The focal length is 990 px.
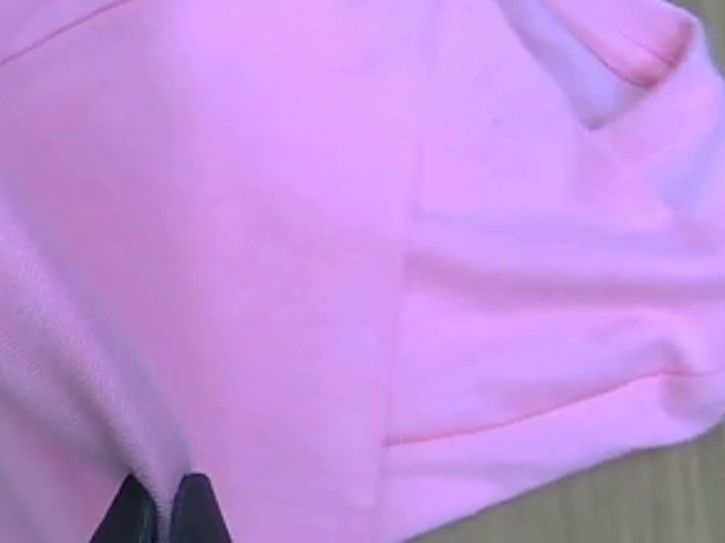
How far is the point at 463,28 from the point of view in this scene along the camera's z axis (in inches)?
11.70

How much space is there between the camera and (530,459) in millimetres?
280

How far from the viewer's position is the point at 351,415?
270 mm

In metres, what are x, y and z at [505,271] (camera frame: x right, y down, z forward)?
(0.038, 0.001, 0.282)

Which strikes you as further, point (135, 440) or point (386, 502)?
point (386, 502)

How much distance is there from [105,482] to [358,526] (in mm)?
119

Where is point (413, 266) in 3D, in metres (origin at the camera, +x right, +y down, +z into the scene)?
(0.013, -0.001, 0.279)

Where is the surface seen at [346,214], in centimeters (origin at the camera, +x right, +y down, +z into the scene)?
(-0.5, -1.5, 27.8)

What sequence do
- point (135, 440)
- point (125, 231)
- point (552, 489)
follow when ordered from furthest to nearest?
point (552, 489)
point (125, 231)
point (135, 440)

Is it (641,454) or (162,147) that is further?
(641,454)

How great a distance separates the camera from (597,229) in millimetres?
291

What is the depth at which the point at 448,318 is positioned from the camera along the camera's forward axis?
0.917 ft

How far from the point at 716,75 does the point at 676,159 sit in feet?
0.093

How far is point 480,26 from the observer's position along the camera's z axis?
0.980 feet

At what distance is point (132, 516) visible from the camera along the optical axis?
120 millimetres

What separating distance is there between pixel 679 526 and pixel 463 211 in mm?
111

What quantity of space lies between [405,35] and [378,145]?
0.033 metres

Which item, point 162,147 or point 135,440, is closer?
point 135,440

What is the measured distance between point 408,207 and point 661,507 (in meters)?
0.114

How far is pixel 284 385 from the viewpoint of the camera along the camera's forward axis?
268 millimetres

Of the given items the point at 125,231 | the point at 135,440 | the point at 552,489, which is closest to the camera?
the point at 135,440

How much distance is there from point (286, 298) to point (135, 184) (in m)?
0.052

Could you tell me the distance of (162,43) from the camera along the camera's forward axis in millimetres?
274
